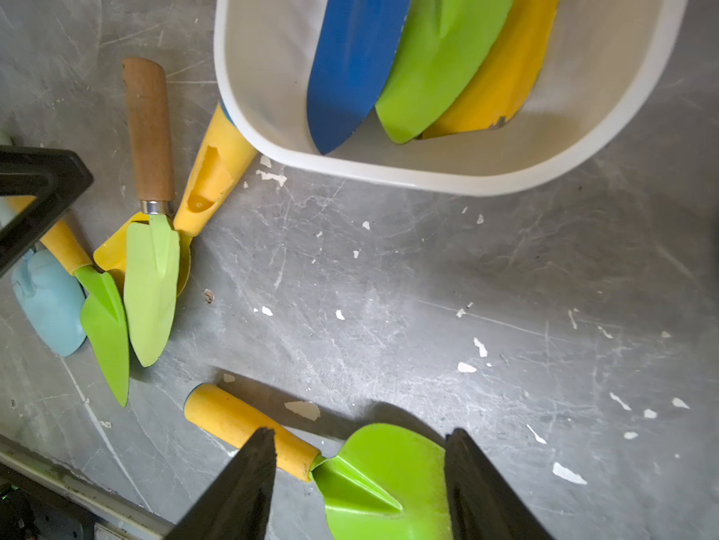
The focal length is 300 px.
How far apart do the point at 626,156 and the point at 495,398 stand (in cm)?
13.0

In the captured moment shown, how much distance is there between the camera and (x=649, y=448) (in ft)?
0.50

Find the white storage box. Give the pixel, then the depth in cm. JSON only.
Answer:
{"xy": [428, 173], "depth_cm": 11.0}

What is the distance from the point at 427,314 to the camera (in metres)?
0.18

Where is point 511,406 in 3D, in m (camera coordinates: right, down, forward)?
(0.083, 0.070, 0.170)

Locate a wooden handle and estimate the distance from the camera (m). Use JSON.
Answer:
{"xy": [150, 135], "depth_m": 0.192}

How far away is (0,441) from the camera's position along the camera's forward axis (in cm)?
31.4

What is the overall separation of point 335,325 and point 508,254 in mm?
108

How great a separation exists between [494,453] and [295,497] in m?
0.14

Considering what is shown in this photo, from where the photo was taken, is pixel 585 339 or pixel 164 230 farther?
pixel 164 230

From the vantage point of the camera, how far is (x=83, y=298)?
0.26 m

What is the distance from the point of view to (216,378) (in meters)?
0.23

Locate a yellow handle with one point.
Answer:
(250, 425)

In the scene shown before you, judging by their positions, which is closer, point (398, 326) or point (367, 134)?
point (367, 134)

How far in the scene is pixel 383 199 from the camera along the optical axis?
18.2 centimetres

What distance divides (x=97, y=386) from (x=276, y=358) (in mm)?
190

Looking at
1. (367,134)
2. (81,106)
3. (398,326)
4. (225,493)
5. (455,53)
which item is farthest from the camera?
(81,106)

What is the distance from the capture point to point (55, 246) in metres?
0.24

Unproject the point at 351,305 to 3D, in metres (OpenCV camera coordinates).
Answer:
(-0.005, 0.021, 0.192)

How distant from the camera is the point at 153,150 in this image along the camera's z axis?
7.66 inches
